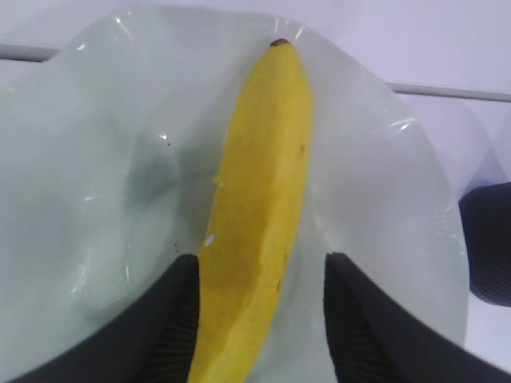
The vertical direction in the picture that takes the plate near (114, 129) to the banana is down.
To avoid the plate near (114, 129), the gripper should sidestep right.
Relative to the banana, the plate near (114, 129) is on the left in the image.
